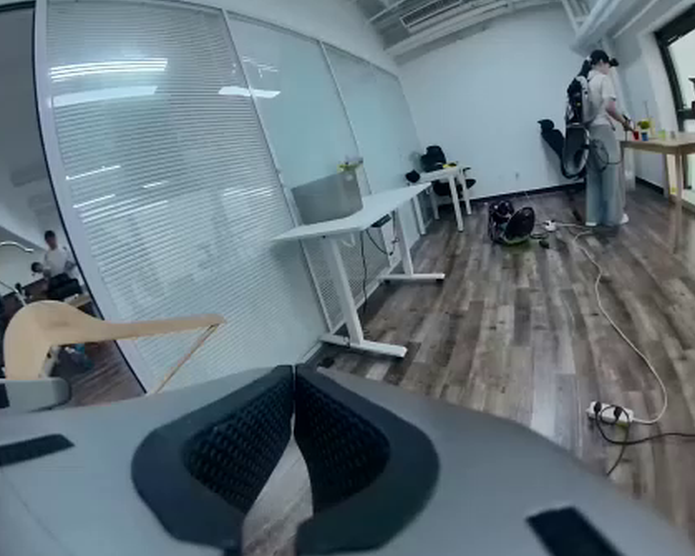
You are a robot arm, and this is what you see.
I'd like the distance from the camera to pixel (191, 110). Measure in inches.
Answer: It's roughly 36 inches from the lens.
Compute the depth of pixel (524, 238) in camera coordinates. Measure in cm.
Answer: Roughly 216 centimetres from the viewpoint.
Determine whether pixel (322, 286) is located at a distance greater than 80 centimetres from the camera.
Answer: yes
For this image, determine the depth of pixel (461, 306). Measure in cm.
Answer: Somewhere near 172 centimetres.
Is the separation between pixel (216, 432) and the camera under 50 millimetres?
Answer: no
